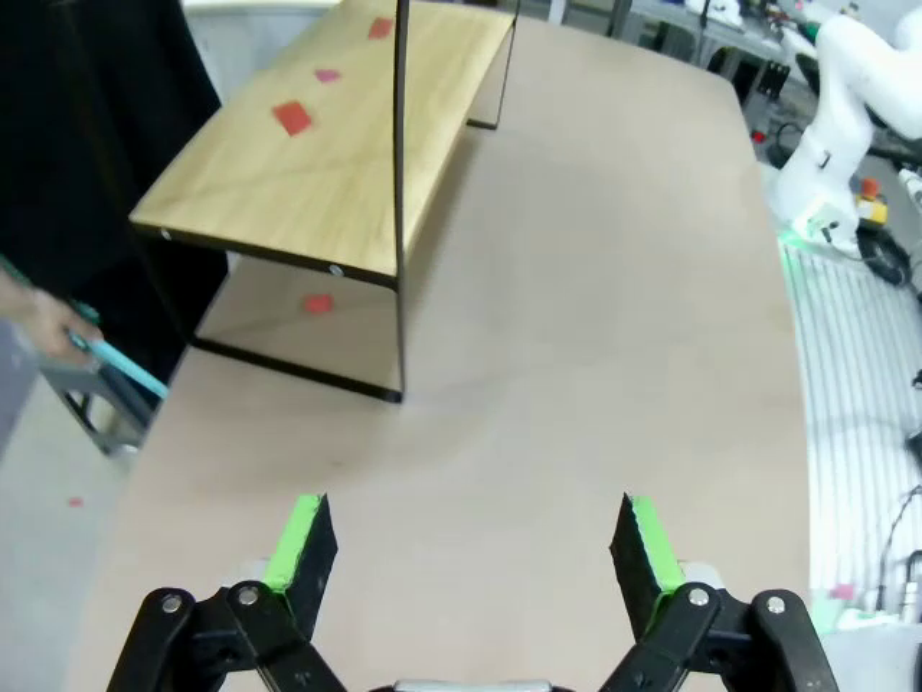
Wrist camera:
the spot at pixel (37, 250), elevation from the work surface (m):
0.05
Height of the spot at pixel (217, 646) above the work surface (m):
0.28
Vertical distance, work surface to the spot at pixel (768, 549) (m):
0.00
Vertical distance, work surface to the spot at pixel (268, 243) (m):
0.16
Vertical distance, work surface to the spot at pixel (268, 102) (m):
0.16
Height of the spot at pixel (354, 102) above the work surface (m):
0.16
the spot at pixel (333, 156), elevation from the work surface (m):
0.16
